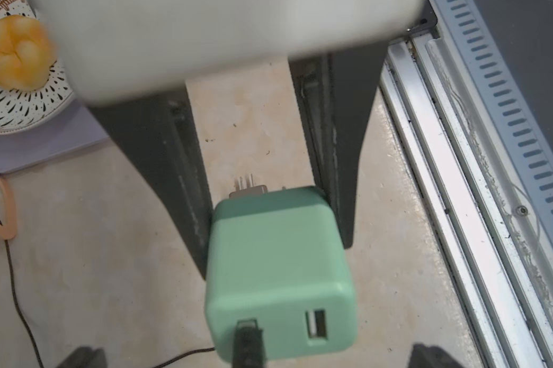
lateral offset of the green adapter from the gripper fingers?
Right 0.009m.
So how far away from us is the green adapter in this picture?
0.093m.
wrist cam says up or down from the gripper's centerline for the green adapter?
Up.
